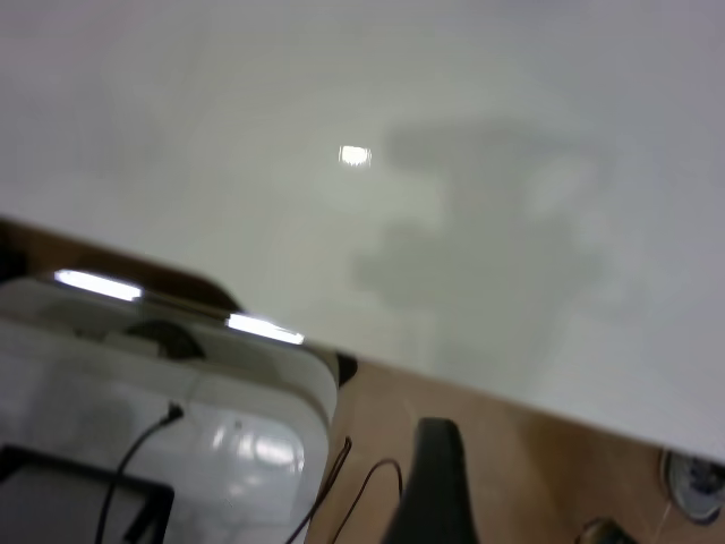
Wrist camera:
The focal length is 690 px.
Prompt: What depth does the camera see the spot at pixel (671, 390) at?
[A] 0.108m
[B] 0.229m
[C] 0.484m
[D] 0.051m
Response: C

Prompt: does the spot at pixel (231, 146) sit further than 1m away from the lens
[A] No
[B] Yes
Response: A

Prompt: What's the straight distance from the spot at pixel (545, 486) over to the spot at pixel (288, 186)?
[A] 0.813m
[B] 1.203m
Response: A

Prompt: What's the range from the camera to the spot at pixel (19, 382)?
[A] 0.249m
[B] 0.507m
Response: B

